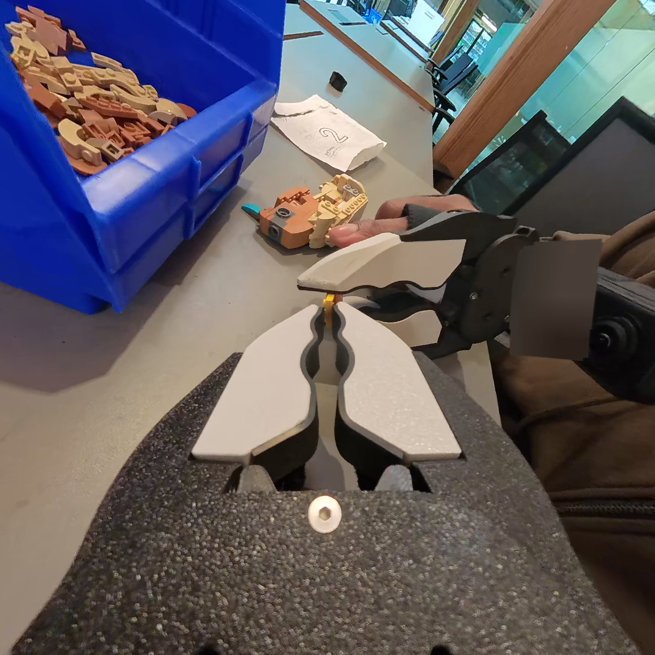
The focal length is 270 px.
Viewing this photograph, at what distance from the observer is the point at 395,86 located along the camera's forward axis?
1.28m

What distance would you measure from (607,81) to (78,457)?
15.009 feet

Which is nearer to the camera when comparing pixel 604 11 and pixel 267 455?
pixel 267 455

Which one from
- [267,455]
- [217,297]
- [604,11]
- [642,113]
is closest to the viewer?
[267,455]

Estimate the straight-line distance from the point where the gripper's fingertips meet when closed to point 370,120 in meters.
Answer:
0.91

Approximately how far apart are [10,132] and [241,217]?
0.18 metres

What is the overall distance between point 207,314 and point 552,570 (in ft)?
0.58

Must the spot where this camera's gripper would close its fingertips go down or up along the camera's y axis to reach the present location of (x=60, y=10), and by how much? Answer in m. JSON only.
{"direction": "up", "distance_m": 0.210}

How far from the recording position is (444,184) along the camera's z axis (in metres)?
1.45

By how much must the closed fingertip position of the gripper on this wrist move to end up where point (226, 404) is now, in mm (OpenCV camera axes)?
(-27, 31, -68)

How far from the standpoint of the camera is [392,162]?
47.9 centimetres

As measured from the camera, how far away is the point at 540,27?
1.05 m

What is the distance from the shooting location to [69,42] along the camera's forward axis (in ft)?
0.62

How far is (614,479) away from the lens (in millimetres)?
169

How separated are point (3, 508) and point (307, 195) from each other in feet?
0.90

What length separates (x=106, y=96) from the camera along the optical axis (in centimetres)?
17.9

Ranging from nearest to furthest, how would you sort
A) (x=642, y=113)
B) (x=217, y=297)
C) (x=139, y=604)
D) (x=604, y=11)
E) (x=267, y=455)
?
(x=139, y=604)
(x=267, y=455)
(x=217, y=297)
(x=642, y=113)
(x=604, y=11)

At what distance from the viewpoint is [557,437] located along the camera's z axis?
0.21 m

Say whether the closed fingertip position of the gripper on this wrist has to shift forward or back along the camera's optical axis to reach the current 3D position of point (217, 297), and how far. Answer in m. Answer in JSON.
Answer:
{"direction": "forward", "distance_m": 0.037}

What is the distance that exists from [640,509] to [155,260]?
11.35 inches

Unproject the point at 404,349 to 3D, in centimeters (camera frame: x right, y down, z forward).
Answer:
(2.7, 0.8, 9.7)

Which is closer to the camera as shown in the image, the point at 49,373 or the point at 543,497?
the point at 543,497

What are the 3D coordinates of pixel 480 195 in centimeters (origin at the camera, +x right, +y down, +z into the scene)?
(73.9, -63.8, 133.0)

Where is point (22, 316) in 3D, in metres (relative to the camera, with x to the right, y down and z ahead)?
(-0.142, -0.005, 0.128)

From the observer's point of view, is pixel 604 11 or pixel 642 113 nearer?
pixel 642 113

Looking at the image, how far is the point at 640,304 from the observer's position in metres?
0.12

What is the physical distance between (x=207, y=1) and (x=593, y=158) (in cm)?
79.9
